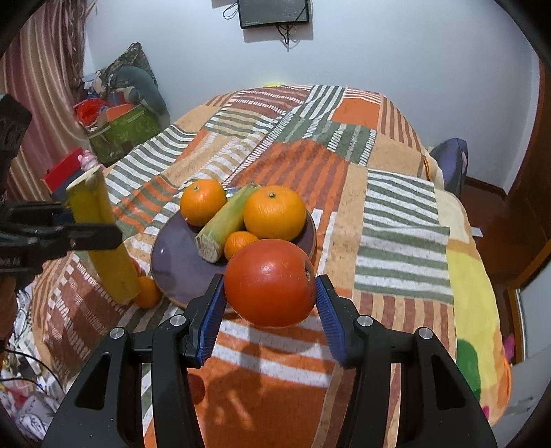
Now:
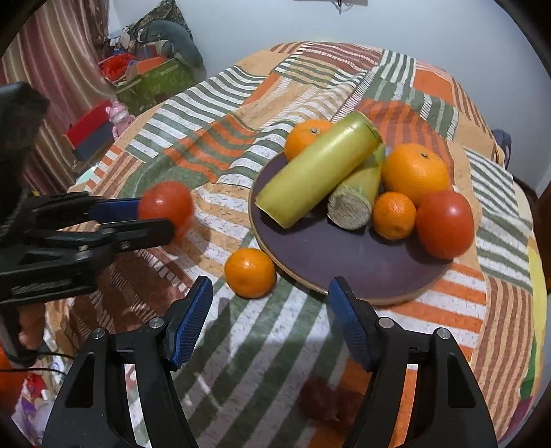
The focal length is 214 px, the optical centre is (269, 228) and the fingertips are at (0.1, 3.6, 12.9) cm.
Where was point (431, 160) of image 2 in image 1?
[278, 198]
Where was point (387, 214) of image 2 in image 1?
[230, 249]
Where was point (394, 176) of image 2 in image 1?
[247, 216]
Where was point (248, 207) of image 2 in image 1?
[151, 251]
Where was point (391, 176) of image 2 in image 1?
[245, 217]
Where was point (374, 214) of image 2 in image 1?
[224, 250]
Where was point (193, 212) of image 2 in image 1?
[126, 254]
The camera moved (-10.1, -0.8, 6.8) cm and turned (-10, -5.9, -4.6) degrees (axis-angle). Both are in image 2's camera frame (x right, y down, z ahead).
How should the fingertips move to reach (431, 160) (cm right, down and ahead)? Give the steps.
In image 1: (278, 198)
Lens distortion: too large to triangulate
Estimated depth ≈ 13.2 cm
Right of the camera ≈ 13.5 cm
Down from the camera ≈ -5.6 cm
From the fingertips = (right, down, depth) − fingertips = (13.5, -5.6, 13.2) − (0.1, 3.6, 12.9) = (13.4, -9.2, 0.3) cm
Between the fingers? no
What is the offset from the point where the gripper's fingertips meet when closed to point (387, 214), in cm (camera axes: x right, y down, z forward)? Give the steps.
In image 1: (230, 249)
Lens distortion: too large to triangulate
Estimated depth ≈ 13.6 cm
Right of the camera ≈ 8.5 cm
Down from the camera ≈ -1.0 cm
From the fingertips = (right, down, depth) − fingertips = (8.5, -1.0, 13.6) − (0.1, 3.6, 12.9) = (8.4, -4.6, 0.7) cm
Between the fingers? no
